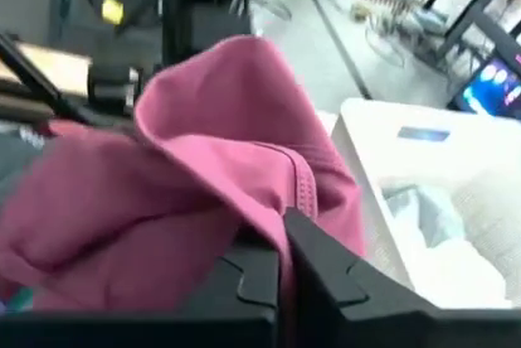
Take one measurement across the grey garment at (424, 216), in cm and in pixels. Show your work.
Physical size: about 8.0 cm
Opposite edges: (417, 186), (432, 246)
Size in the image = sqrt((432 - 417)^2 + (246 - 186)^2) = 62 px
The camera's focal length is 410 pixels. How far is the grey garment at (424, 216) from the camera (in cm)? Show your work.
Distance from the camera = focal length * physical size / size in the image = 410 * 8.0 / 62 = 52.9 cm
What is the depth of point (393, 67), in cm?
318.8
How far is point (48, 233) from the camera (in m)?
0.125
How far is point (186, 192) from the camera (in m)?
0.112
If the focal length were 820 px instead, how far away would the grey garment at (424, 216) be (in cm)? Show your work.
Distance from the camera = focal length * physical size / size in the image = 820 * 8.0 / 62 = 105.8 cm
